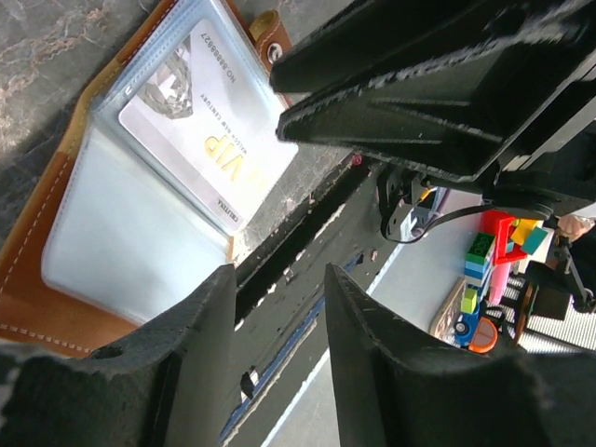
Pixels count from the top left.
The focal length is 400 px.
The image puts the spot at column 197, row 83 at a depth of 161 mm.
The spot at column 254, row 146 appears at a camera distance of 196 mm.
The spot at column 578, row 155 has a depth from the camera of 326 mm.
Out of the spot at column 317, row 77 and the spot at column 278, row 163, the one further from the camera is the spot at column 278, row 163.
distance from the spot at column 232, row 204 to the spot at column 197, row 83 is roughly 60 mm
The direct distance between the spot at column 552, row 294 and the spot at column 317, row 77 works out to 3636 mm.
